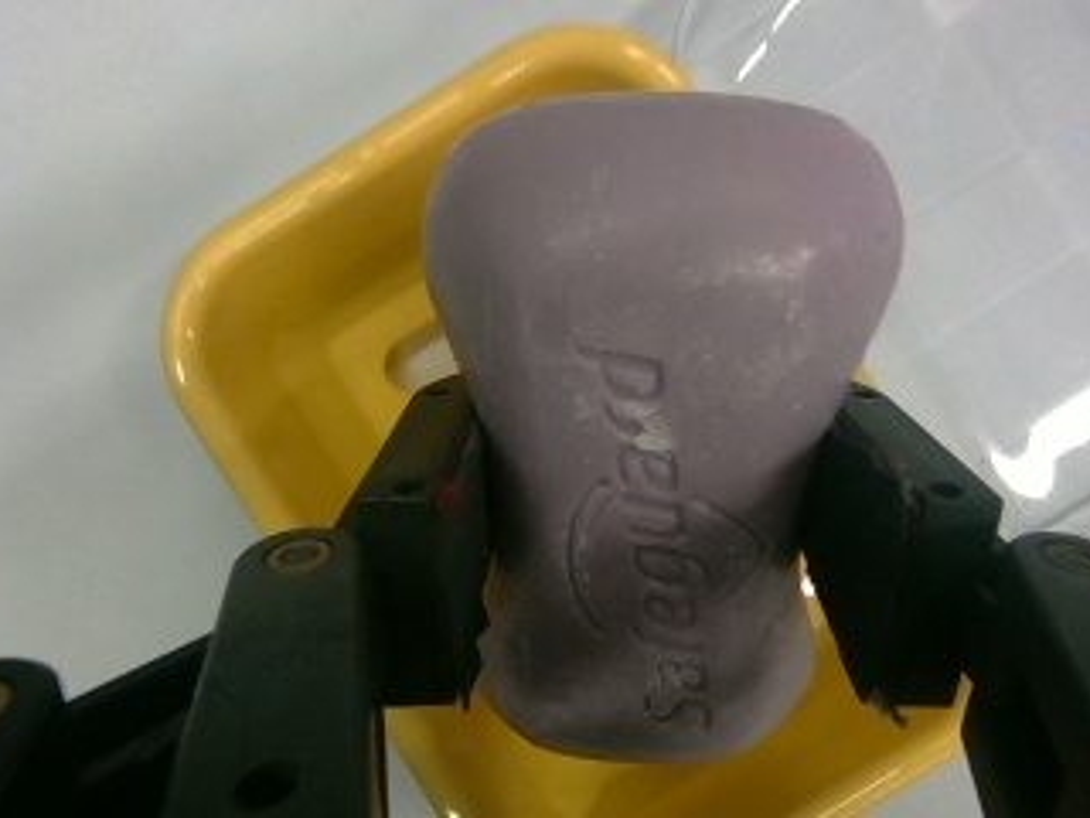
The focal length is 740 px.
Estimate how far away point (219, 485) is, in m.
0.151
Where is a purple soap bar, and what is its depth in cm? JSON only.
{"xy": [662, 230], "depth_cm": 7.3}
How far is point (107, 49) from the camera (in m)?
0.148
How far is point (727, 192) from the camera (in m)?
0.073
